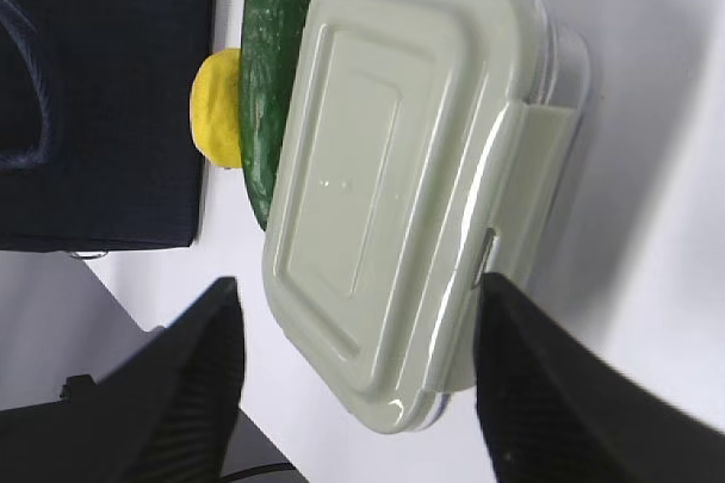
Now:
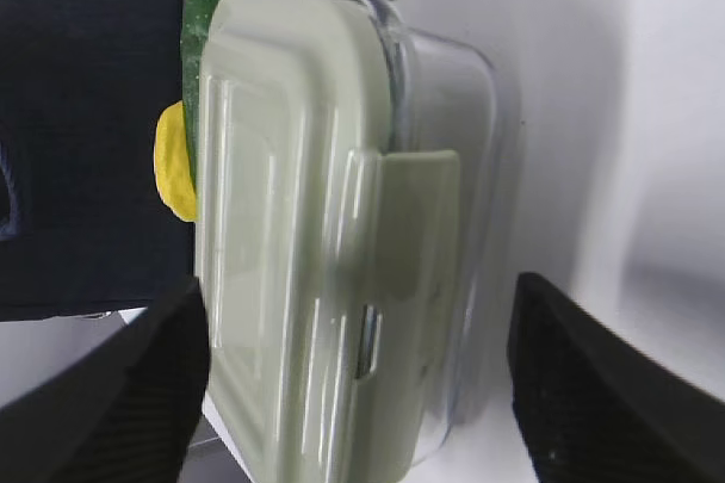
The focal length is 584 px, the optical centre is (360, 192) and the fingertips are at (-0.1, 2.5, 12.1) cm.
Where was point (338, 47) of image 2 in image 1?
[496, 10]
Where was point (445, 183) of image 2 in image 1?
[561, 134]
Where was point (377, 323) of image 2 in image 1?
[493, 244]
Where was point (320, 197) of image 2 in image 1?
[458, 137]
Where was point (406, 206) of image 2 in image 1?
[533, 150]
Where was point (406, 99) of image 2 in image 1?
[548, 62]
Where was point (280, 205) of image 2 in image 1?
[408, 143]
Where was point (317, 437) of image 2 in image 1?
[425, 338]
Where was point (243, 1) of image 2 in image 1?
out of view
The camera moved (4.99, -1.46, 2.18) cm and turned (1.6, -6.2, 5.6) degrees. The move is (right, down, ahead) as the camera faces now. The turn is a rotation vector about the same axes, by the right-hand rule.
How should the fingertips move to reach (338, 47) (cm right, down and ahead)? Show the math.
In image 1: (496, 10)
Lens distortion: small
Without the rotation = (496, 10) rotated by (-1.6, 6.2, -5.6) degrees = (545, 7)
Shift in x = 545 - 338 = 207 px
Pixels from centre = 545 - 360 = 185 px
Depth = (focal length * move right - pixels from centre * move ahead) / shift = (584 * 4.99 - 185 * 2.18) / 207 = (2914.16 - 403.3) / 207 = 2510.86 / 207 = 12.1 cm
Right of the camera = (x - centre x) * depth / focal length = (338 - 360) * 12.1 / 584 = -0.5 cm
Down from the camera = (y - centre y) * depth / focal length = (47 - 192) * 12.1 / 584 = -3.0 cm
Offset = (right, down, depth) - fingertips = (-0.5, -3.0, 12.1) - (-0.1, 2.5, 12.1) = (-0.4, -5.5, 0.0) cm
If I closed now, would that point be between the fingertips? no
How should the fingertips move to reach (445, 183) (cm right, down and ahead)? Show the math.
In image 1: (561, 134)
Lens distortion: small
Without the rotation = (561, 134) rotated by (-1.6, 6.2, -5.6) degrees = (628, 125)
Shift in x = 628 - 445 = 183 px
Pixels from centre = 628 - 360 = 268 px
Depth = (focal length * move right - pixels from centre * move ahead) / shift = (584 * 4.99 - 268 * 2.18) / 183 = (2914.16 - 584.24) / 183 = 2329.92 / 183 = 12.7 cm
Right of the camera = (x - centre x) * depth / focal length = (445 - 360) * 12.7 / 584 = 1.8 cm
Down from the camera = (y - centre y) * depth / focal length = (183 - 192) * 12.7 / 584 = -0.2 cm
Offset = (right, down, depth) - fingertips = (1.8, -0.2, 12.7) - (-0.1, 2.5, 12.1) = (1.9, -2.7, 0.6) cm
If I closed now, would that point be between the fingertips? no
